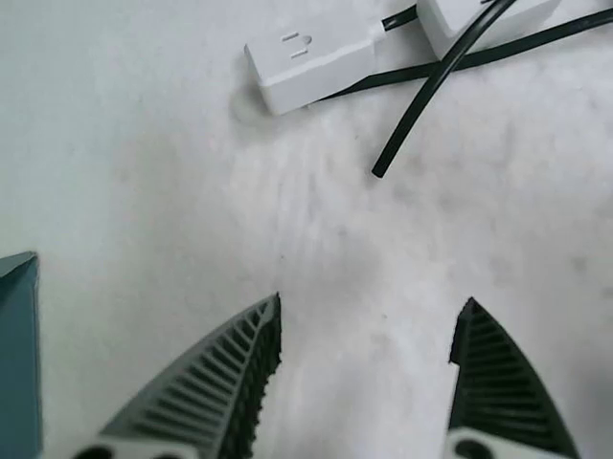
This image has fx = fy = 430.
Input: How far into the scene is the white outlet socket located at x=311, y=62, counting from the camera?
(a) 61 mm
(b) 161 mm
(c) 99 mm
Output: (b)
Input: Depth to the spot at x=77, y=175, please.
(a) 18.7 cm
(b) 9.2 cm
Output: (a)
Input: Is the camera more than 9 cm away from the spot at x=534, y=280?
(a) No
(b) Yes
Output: (b)
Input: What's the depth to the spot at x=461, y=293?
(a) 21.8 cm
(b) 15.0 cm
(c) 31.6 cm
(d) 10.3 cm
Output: (b)
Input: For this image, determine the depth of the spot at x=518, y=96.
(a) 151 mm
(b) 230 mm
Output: (a)
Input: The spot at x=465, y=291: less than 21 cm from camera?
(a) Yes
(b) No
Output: (a)
